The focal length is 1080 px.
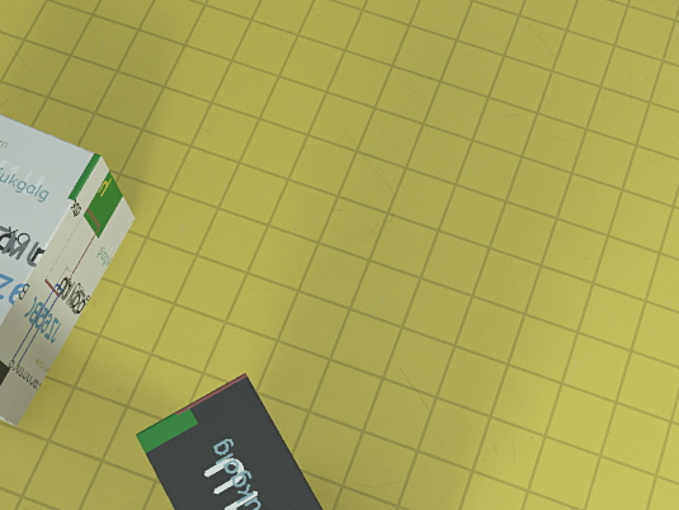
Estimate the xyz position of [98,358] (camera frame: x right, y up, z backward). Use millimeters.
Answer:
(-116, -50, -528)

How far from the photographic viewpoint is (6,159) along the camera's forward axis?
1.592 ft

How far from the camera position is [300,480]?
1.084 ft

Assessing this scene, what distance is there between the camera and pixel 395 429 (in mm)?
511

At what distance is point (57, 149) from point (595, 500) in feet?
0.962

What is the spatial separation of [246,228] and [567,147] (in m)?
0.173

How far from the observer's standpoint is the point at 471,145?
56.3 cm

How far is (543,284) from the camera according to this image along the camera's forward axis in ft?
1.752

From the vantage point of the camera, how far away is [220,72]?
0.582m

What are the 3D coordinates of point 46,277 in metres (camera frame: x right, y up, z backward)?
(-0.129, -0.010, -0.482)

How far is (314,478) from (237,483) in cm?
17.8

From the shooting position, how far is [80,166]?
1.585 feet

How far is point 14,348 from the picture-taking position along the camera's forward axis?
480mm

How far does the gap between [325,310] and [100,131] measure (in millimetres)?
155

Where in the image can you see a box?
[1,261]
